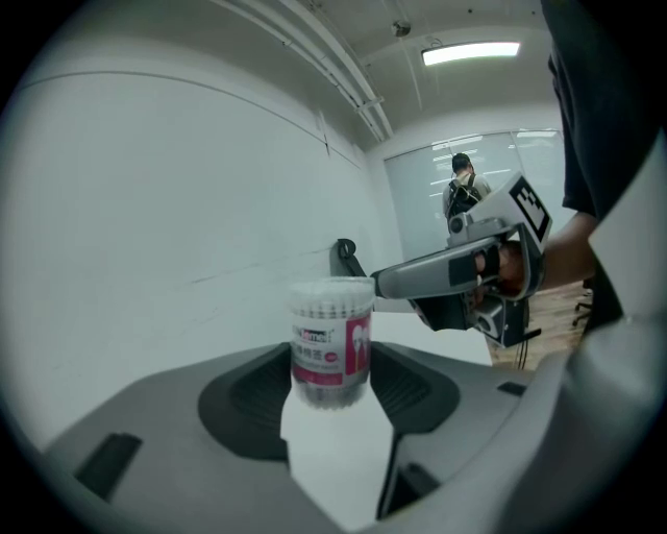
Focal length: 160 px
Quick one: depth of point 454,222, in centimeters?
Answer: I'd say 14.8 cm.
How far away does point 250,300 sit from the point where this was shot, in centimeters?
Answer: Depth: 67.5 cm.
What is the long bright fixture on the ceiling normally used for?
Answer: Lighting the room
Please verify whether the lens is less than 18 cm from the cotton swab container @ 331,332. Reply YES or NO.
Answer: YES
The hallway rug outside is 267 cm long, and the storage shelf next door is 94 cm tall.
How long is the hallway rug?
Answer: 267 cm
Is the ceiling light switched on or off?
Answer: On
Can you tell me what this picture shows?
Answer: A fisheye view of a gripper holding a clear plastic container with a pink and white label, with another handheld device beside it and a person in the background of a white room.
